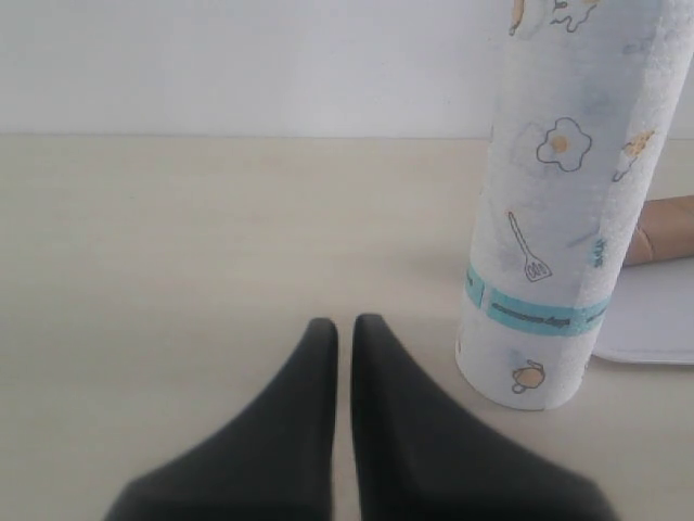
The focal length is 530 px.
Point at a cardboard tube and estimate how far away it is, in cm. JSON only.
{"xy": [664, 233], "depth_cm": 43.4}
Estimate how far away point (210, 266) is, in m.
0.444
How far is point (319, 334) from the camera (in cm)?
10.9
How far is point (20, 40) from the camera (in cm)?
61.6
